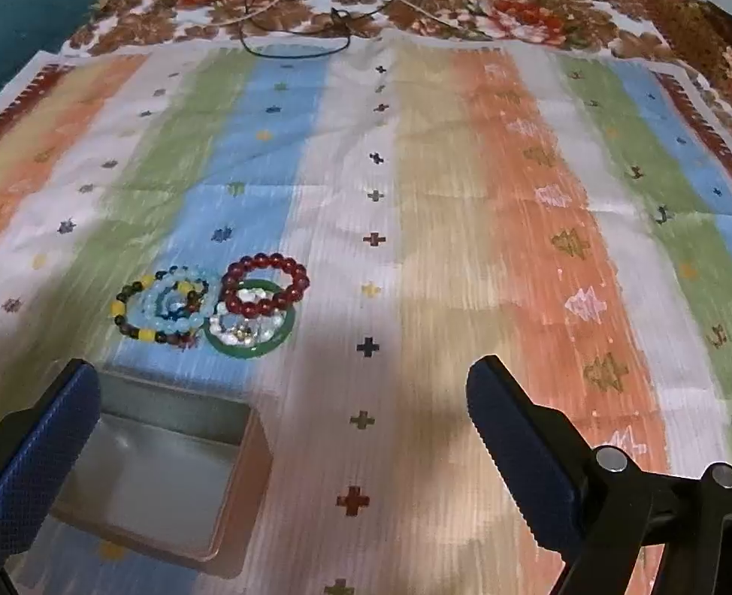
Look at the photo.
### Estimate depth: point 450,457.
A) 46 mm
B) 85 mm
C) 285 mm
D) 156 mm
C)

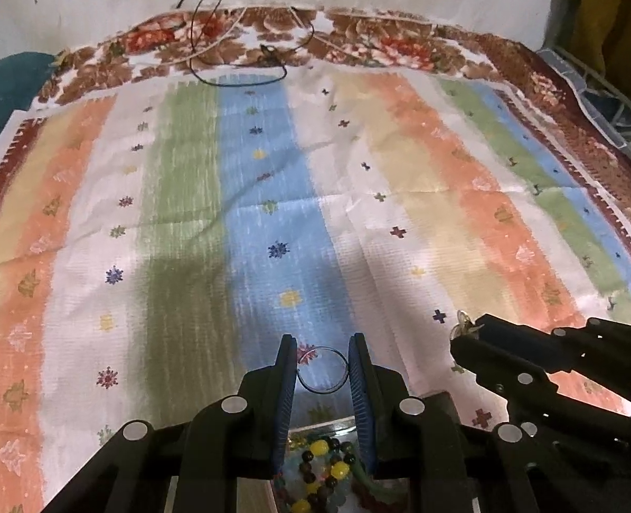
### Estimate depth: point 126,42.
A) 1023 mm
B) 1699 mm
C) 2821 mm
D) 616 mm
D)

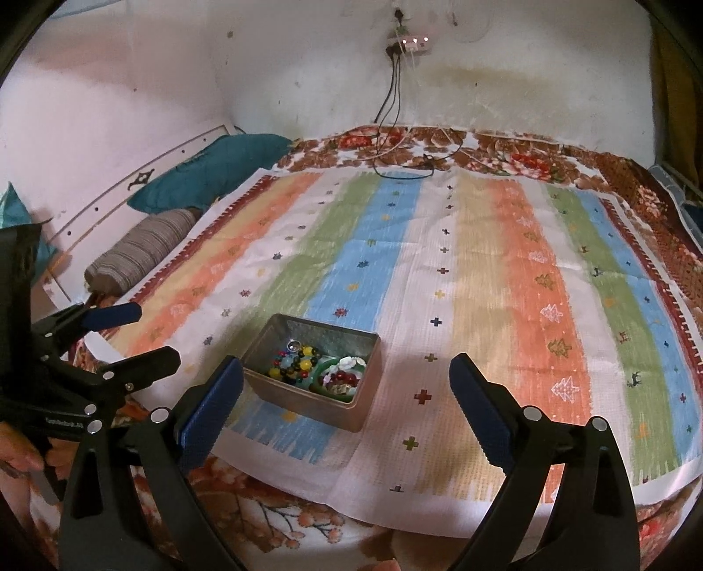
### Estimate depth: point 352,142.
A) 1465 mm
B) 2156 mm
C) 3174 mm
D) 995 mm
D)

